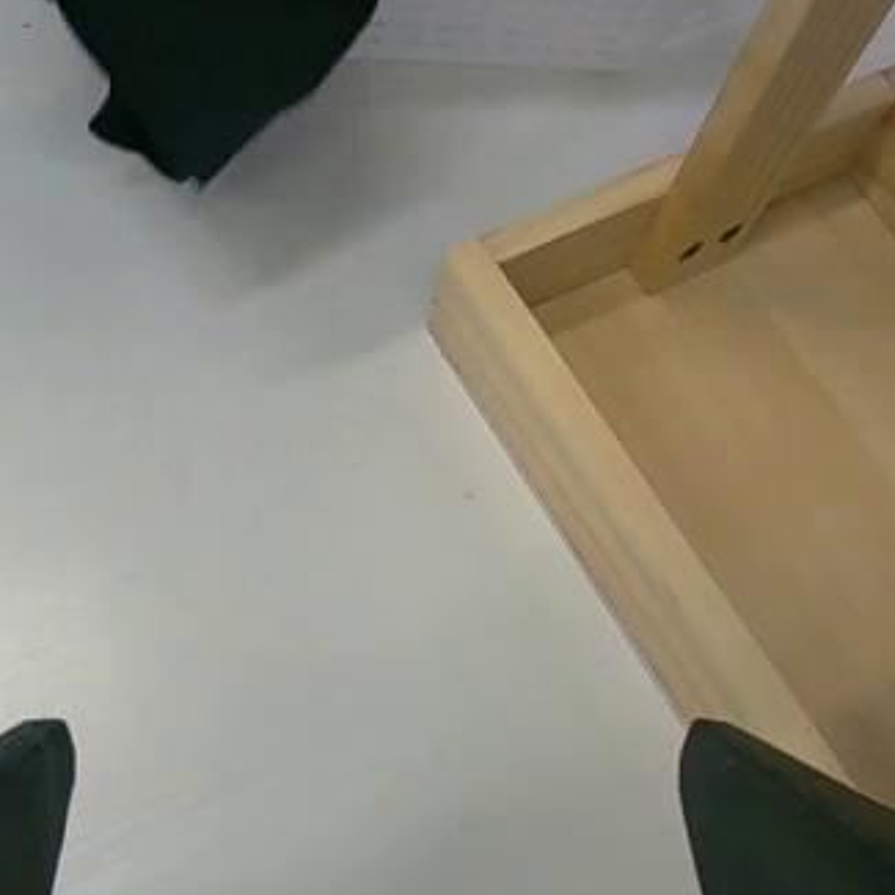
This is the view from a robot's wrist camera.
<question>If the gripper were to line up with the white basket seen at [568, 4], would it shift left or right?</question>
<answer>right</answer>
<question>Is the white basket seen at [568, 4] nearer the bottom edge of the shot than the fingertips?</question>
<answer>no</answer>
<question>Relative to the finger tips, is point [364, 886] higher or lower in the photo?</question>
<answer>lower</answer>
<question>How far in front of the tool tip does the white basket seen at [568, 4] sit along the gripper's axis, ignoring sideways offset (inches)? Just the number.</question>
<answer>14.7</answer>
